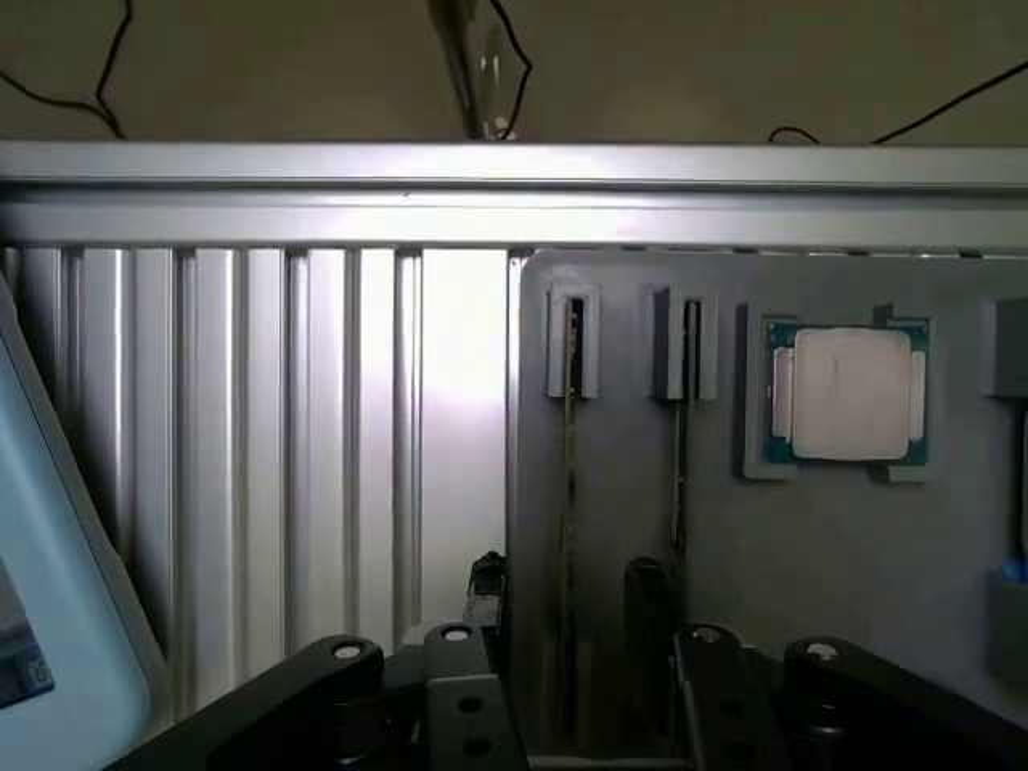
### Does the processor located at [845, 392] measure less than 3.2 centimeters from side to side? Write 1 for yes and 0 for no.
0

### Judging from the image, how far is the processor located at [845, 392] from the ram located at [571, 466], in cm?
9.0 centimeters

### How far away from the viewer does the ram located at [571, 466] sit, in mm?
213 millimeters

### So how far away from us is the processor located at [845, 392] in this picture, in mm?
198 millimeters

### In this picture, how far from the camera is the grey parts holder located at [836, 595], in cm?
21.3 centimeters

